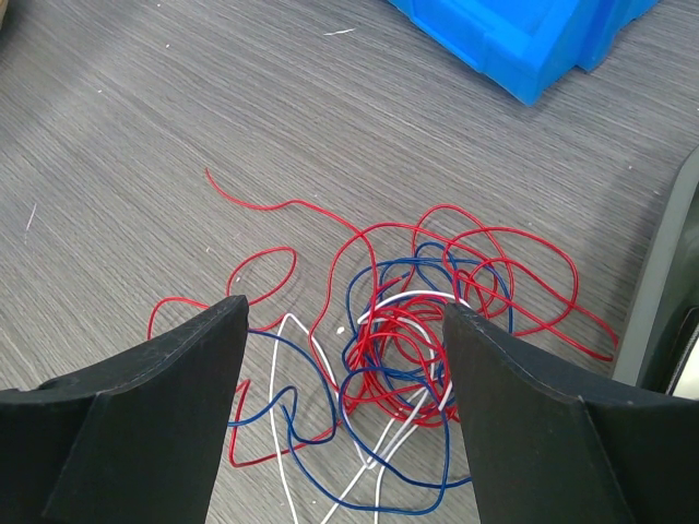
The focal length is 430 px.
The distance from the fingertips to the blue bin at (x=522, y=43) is 0.191 m.
